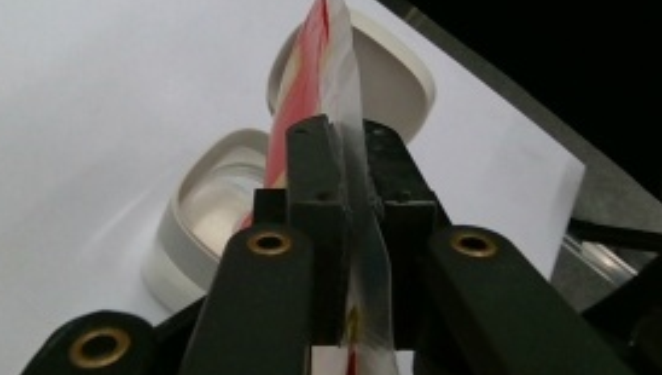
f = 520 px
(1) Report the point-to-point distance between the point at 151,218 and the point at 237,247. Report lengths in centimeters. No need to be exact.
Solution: 27 cm
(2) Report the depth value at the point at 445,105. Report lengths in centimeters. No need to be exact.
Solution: 49 cm
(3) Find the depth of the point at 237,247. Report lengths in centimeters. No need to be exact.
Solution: 7 cm
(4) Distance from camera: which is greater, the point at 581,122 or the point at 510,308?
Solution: The point at 581,122
